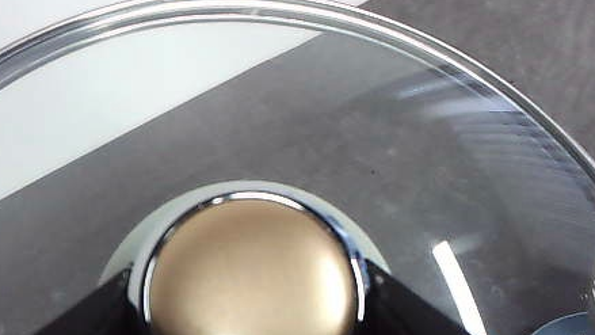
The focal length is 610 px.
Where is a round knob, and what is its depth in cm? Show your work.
Position in the image: (254, 294)
Edge pixels: (149, 307), (357, 300)
Apparent size = √((357 − 149)² + (307 − 300)²) = 208 px
Actual size ≈ 3.5 cm
Distance from the camera = focal length × actual size / apparent size = 610 × 3.5 / 208 = 10.3 cm
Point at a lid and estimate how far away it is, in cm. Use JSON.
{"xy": [48, 170], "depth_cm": 85.1}
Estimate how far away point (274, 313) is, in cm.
9.9
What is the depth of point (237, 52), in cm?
91.3
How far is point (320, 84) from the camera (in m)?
0.842
